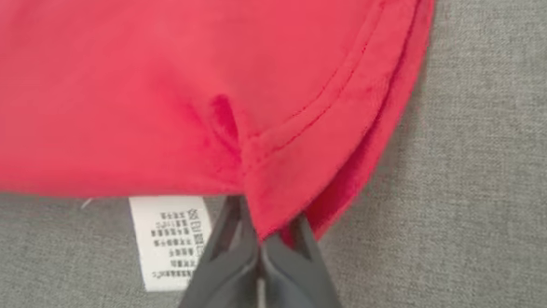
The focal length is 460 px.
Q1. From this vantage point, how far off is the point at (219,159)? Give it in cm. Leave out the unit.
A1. 15.5

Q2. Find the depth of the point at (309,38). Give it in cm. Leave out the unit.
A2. 16.7

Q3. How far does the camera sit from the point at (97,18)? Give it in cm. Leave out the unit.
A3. 21.7

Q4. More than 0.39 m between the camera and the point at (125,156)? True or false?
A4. false

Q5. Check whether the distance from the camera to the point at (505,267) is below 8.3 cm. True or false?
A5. false

